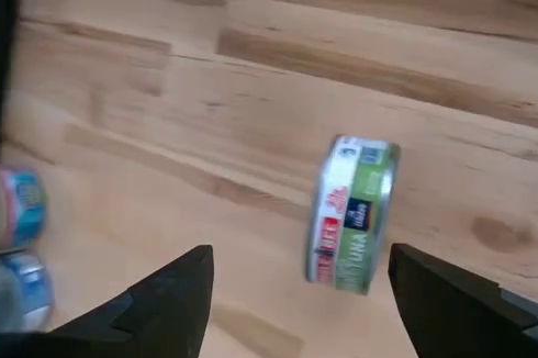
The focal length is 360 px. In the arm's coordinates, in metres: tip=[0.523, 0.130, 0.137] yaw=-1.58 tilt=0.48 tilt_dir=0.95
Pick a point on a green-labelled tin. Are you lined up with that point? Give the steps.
Green-labelled tin: at (355, 230)
Going straight down, the gripper lands at: (344, 229)
Gap right in the picture: about 0.005 m
Gap up in the picture: about 0.000 m
Picture right, in the arm's axes = (cos(yaw), sin(yaw)) = (cos(-1.58), sin(-1.58)) = (-0.009, -1.000)
Picture up, in the arm's axes = (-sin(yaw), cos(yaw)) = (1.000, -0.009)
Move = gap right * picture right + gap up * picture up = 0.005 * (-0.009, -1.000) + 0.000 * (1.000, -0.009) = (0.000, -0.005) m
Target = tip + move = (0.523, 0.130) + (0.000, -0.005) = (0.523, 0.125) m
Distance to move = sqrt(0.000^2 + (-0.005)^2) = 0.005 m
Lined up (within 0.02 m)? 0.005 < 0.02, so yes
